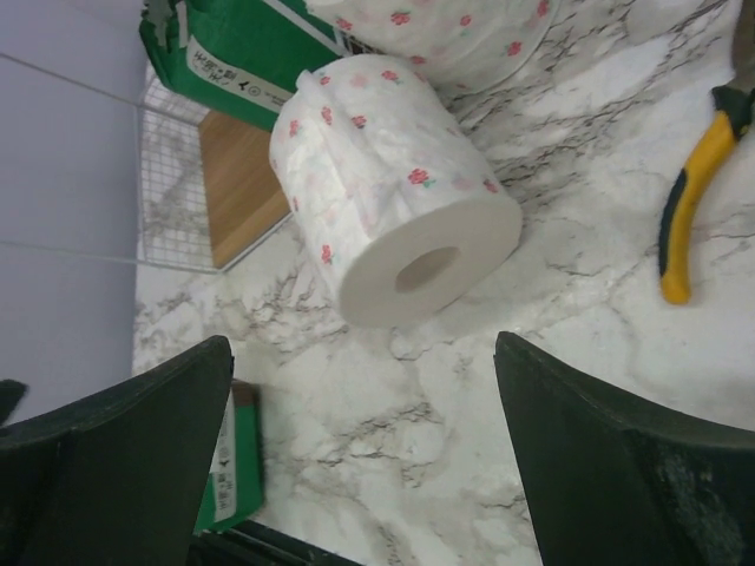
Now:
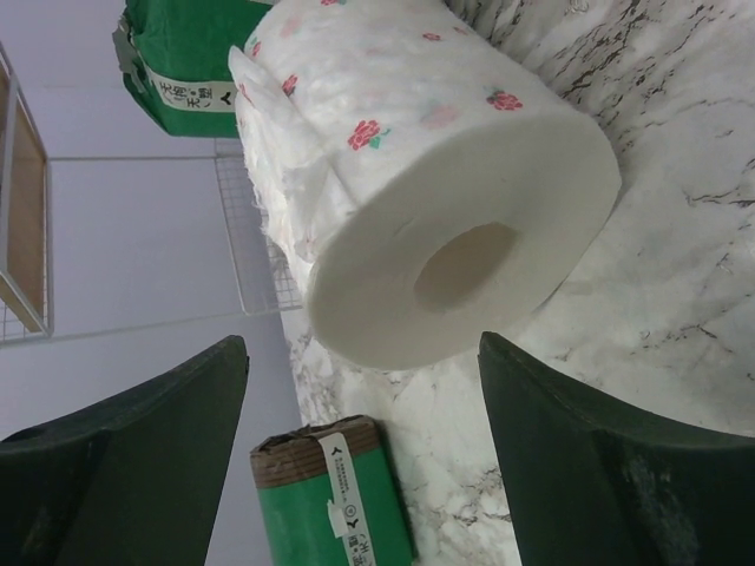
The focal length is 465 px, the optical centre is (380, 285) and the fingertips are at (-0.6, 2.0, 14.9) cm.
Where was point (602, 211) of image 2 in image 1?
[500, 258]
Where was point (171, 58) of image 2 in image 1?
[219, 39]
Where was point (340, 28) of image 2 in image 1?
[397, 100]
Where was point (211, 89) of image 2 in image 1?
[237, 74]
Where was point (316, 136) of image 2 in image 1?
[384, 165]
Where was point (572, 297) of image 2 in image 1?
[466, 305]
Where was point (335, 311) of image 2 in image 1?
[361, 274]
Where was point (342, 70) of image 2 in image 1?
[402, 130]
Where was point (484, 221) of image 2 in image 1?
[453, 245]
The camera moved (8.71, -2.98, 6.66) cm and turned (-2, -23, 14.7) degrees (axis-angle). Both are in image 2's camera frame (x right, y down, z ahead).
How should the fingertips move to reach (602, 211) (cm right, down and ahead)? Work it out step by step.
In image 1: (500, 258)
Lens distortion: small
Without the rotation = (500, 258) rotated by (2, 23, -14.7) degrees = (718, 170)
Parallax in x = 718 - 602 = 116 px
Pixels from centre = 718 - 380 = 338 px
Depth = (focal length * move right - pixels from centre * move ahead) / parallax = (465 * 8.71 - 338 * 6.66) / 116 = (4050.15 - 2251.08) / 116 = 1799.07 / 116 = 15.5 cm
Right of the camera = (x - centre x) * depth / focal length = (602 - 380) * 15.5 / 465 = 7.4 cm
Down from the camera = (y - centre y) * depth / focal length = (211 - 285) * 15.5 / 465 = -2.5 cm
Offset = (right, down, depth) - fingertips = (7.4, -2.5, 15.5) - (-0.6, 2.0, 14.9) = (8.0, -4.5, 0.6) cm
If I closed now, would that point be between the fingertips? no
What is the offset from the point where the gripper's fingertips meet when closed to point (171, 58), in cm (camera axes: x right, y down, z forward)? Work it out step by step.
In image 1: (219, 39)
Lens distortion: small
Without the rotation = (219, 39) rotated by (2, 23, -14.7) degrees = (354, 61)
Parallax in x = 354 - 171 = 183 px
Pixels from centre = 354 - 380 = -26 px
Depth = (focal length * move right - pixels from centre * move ahead) / parallax = (465 * 8.71 - (-26) * 6.66) / 183 = (4050.15 - (-173.16)) / 183 = 4223.31 / 183 = 23.1 cm
Right of the camera ≈ -10.5 cm
Down from the camera ≈ -11.4 cm
Offset = (right, down, depth) - fingertips = (-10.5, -11.4, 23.1) - (-0.6, 2.0, 14.9) = (-9.9, -13.4, 8.2) cm
If I closed now, would that point be between the fingertips? no
